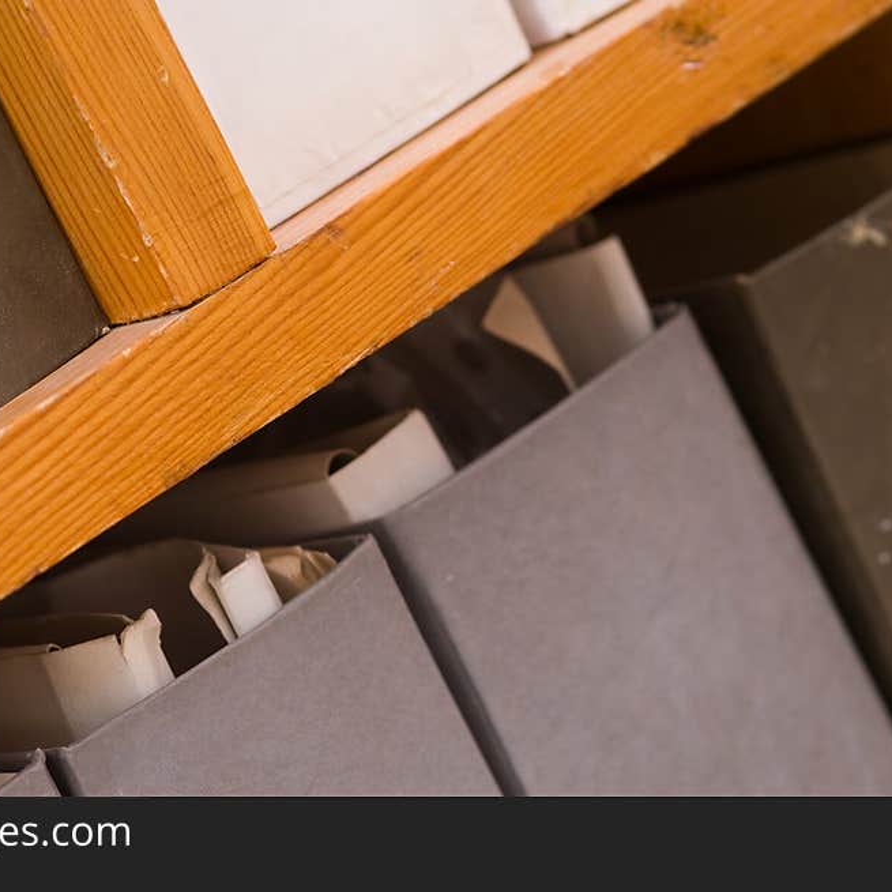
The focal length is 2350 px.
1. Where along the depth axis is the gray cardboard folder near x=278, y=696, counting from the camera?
60.0 centimeters
